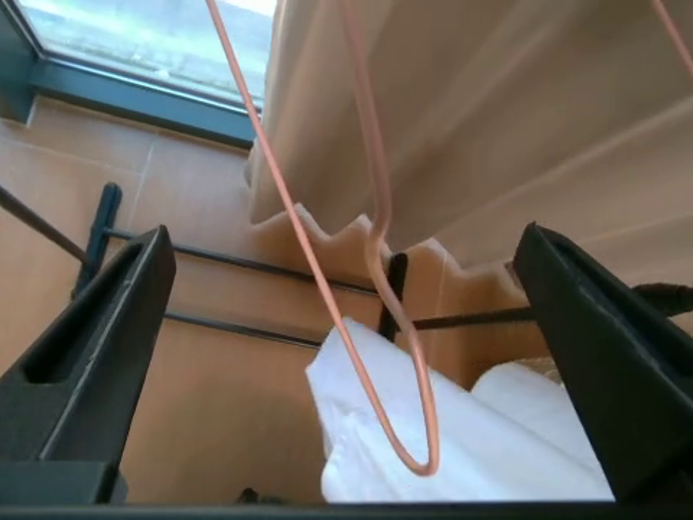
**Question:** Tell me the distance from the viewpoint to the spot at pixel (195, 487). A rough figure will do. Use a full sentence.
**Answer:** Looking through the camera, the spot at pixel (195, 487) is about 110 cm away.

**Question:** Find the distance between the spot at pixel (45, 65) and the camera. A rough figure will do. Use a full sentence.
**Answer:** Seen from the camera, the spot at pixel (45, 65) lies at a depth of 112 cm.

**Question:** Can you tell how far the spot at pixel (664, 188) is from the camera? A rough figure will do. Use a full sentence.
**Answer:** The range from the camera to the spot at pixel (664, 188) is 73 cm.

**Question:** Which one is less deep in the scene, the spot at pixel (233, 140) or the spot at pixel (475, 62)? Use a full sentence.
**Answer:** When the spot at pixel (233, 140) and the spot at pixel (475, 62) are compared by distance to the camera, the closer is the spot at pixel (475, 62).

